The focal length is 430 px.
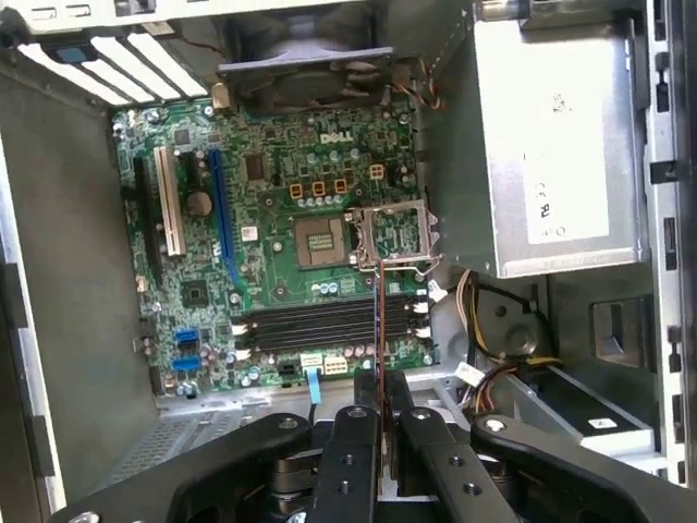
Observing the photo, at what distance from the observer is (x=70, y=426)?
0.264 metres

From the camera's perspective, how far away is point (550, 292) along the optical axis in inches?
14.90

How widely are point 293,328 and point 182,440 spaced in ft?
0.395

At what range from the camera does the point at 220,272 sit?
0.363m

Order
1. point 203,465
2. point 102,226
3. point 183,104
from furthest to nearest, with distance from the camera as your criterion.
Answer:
1. point 183,104
2. point 102,226
3. point 203,465

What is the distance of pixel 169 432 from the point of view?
348mm

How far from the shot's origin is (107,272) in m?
0.326

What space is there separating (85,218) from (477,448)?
0.309 meters

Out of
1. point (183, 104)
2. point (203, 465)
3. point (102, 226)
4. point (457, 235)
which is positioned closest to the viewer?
point (203, 465)

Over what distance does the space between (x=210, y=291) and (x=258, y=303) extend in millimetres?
42

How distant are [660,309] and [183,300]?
1.094ft

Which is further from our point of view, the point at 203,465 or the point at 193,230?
the point at 193,230

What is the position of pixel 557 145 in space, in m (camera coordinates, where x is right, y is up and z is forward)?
(0.106, 0.062, 0.218)

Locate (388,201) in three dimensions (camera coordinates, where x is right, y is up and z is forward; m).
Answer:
(0.032, 0.055, 0.360)

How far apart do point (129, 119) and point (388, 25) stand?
0.761ft

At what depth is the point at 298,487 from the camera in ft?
0.346

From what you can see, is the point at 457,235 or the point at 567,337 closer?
the point at 457,235

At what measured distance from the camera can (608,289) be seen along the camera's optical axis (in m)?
0.272

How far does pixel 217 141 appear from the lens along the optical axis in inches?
13.85

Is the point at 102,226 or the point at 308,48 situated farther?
the point at 102,226

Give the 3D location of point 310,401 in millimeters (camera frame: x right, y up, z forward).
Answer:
(-35, -122, 388)

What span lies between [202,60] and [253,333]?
0.208 m

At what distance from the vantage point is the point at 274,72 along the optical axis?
0.731ft
